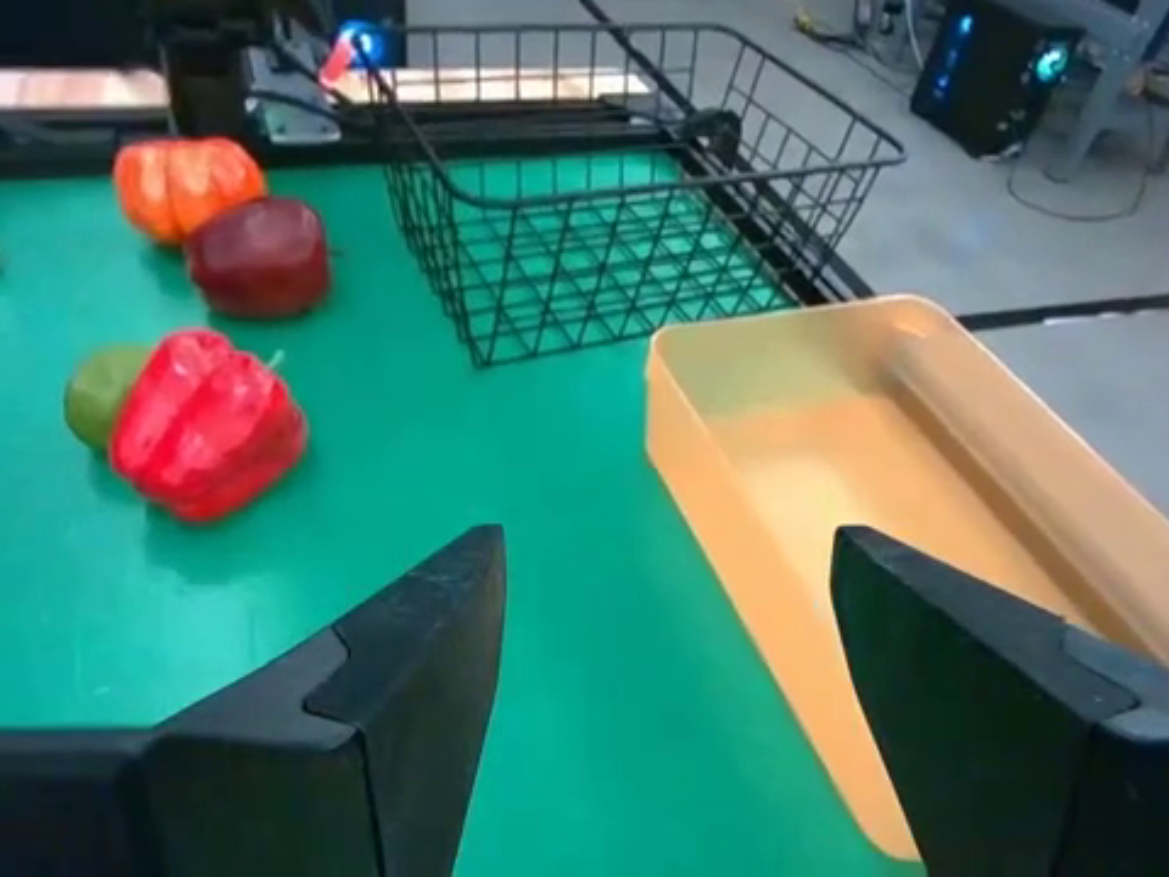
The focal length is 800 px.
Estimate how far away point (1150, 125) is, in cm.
310.4
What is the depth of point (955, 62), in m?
3.084
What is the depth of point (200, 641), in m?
0.314
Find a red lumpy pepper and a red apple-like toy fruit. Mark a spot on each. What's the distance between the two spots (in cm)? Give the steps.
Red lumpy pepper: at (210, 437), depth ≈ 33.1 cm
Red apple-like toy fruit: at (259, 259), depth ≈ 42.7 cm
Difference in the image plane ≈ 9.8 cm
Depth difference = 42.7 − 33.1 = 9.6 cm
Distance = √(difference in the image plane² + depth difference²) = √(9.8² + 9.6²) = 13.7 cm
